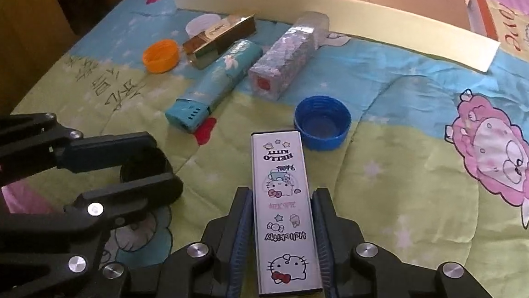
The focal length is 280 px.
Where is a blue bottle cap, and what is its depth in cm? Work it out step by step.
Location: (322, 119)
Edges: (294, 123), (350, 123)
Size in pixels = 350 - 294 = 56 px
True size ≈ 3.1 cm
Distance from the camera = focal length * true size / size in pixels = 280 * 3.1 / 56 = 15.5 cm
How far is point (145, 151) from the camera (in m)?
0.147
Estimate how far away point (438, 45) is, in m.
0.181
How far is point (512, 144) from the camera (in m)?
0.141
